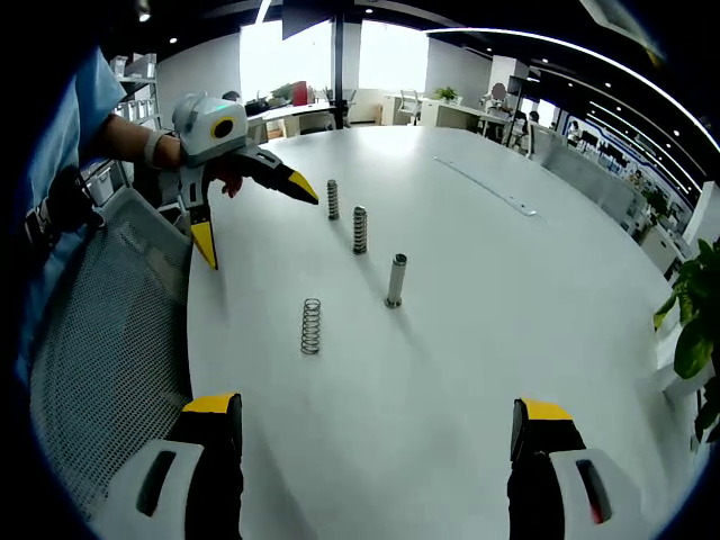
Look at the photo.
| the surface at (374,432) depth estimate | 154 millimeters |
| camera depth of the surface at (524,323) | 222 millimeters |
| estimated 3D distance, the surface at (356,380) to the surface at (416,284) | 123 millimeters |
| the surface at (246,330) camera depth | 206 millimeters |
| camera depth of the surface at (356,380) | 182 millimeters |
